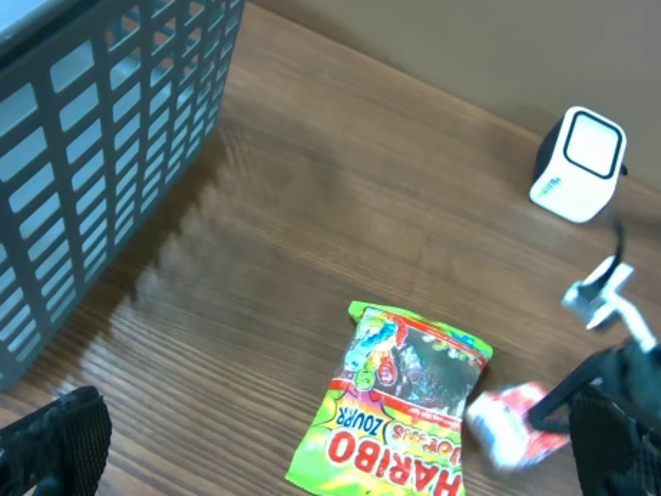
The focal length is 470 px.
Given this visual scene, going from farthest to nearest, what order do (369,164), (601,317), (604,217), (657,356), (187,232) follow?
(604,217) > (369,164) > (187,232) > (601,317) > (657,356)

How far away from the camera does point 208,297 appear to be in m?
0.413

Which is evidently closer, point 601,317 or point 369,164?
point 601,317

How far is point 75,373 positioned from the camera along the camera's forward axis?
1.155 feet

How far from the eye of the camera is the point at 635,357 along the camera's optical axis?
1.065ft

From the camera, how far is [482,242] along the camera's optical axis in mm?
538

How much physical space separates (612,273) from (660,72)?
0.368 metres

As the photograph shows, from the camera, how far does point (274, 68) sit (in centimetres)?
61.4

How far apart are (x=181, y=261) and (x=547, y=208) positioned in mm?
458

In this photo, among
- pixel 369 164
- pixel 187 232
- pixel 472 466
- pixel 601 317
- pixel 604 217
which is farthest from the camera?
pixel 604 217

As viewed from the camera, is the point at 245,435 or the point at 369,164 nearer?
the point at 245,435

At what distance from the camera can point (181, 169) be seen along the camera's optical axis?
1.425 feet

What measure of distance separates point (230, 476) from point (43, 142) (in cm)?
25.8

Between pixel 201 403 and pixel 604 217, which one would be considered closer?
pixel 201 403

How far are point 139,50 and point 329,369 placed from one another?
0.280 meters

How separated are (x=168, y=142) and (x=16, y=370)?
19.0 cm

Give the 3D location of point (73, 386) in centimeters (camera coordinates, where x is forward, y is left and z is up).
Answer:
(34.7, 19.0, -10.2)

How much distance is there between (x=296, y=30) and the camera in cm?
67.3

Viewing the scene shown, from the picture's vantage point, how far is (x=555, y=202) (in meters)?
0.590

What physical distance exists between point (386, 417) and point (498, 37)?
1.692ft

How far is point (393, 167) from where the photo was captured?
56.9 centimetres

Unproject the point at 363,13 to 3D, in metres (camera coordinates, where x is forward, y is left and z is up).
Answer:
(0.644, -0.046, 0.326)

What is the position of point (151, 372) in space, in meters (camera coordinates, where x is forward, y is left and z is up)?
(0.367, 0.140, -0.097)
